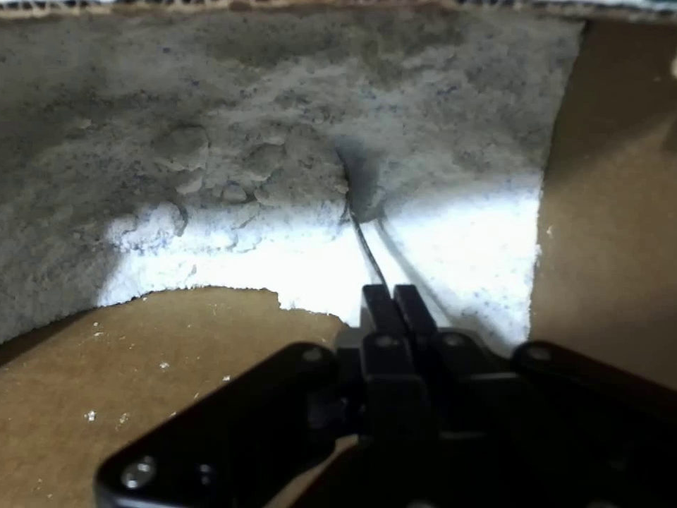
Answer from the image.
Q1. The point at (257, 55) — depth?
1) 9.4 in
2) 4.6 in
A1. 1) 9.4 in

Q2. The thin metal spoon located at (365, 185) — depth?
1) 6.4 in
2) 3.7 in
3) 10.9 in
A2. 3) 10.9 in

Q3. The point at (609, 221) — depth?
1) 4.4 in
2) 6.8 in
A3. 2) 6.8 in

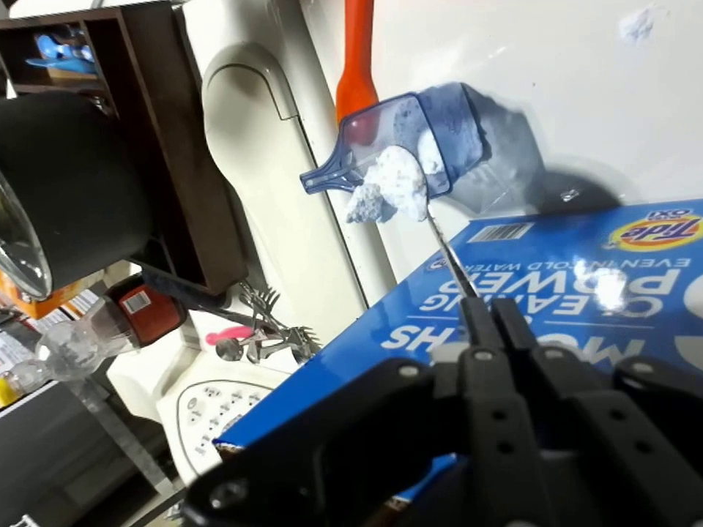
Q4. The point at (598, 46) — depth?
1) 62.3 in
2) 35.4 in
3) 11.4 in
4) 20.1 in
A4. 3) 11.4 in

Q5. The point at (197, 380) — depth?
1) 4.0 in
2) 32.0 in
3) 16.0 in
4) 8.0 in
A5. 2) 32.0 in

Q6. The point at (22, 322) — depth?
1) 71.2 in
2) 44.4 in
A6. 2) 44.4 in

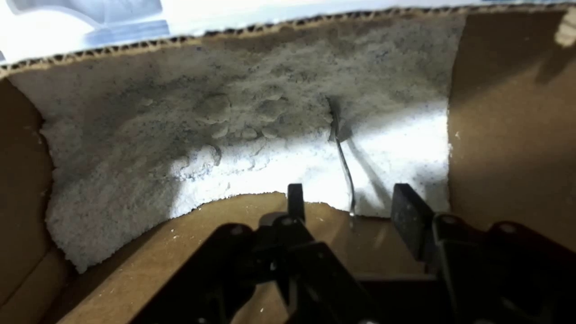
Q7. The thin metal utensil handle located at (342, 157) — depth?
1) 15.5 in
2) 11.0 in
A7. 2) 11.0 in

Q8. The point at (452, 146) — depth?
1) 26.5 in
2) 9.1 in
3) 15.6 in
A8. 2) 9.1 in

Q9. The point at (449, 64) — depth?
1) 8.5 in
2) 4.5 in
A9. 1) 8.5 in

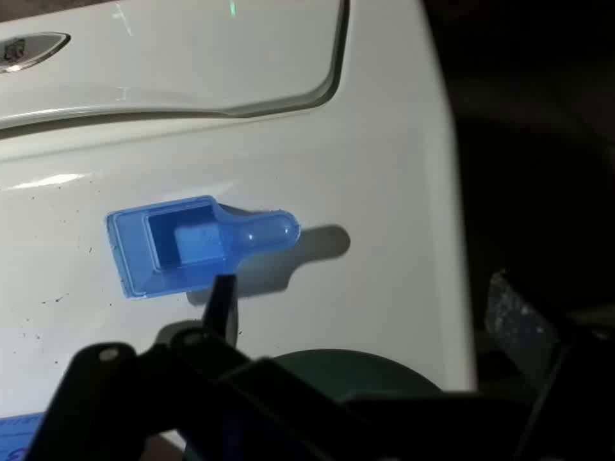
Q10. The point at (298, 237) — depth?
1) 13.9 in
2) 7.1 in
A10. 1) 13.9 in

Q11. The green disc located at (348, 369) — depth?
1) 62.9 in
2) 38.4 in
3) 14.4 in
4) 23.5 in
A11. 3) 14.4 in

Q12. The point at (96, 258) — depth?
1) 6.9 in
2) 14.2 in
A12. 2) 14.2 in

